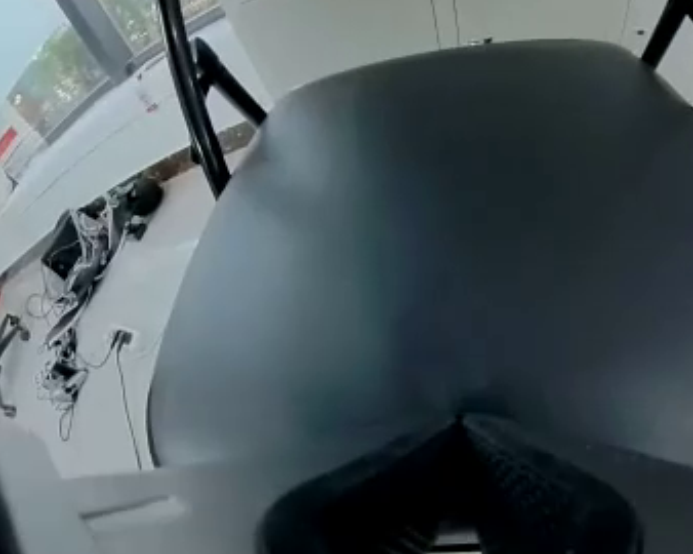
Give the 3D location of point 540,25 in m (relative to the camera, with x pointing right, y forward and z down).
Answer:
(0.260, 0.325, -0.394)

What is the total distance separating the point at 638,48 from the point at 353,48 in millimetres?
487

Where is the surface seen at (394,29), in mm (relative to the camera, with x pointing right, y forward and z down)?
(43, 383, -361)

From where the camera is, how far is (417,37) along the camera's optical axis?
0.39 meters

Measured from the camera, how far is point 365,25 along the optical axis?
384 mm

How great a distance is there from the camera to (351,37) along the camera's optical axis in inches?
15.87

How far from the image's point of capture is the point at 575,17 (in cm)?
29.5

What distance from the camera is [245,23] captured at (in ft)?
1.29

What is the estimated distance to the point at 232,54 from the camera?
827 millimetres

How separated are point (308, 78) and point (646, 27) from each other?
576mm

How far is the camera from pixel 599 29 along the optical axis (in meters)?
0.29

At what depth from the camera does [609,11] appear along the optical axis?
264 millimetres

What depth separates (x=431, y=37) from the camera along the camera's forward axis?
15.12 inches

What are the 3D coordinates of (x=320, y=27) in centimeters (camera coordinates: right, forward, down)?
(-6.3, 39.5, -35.6)
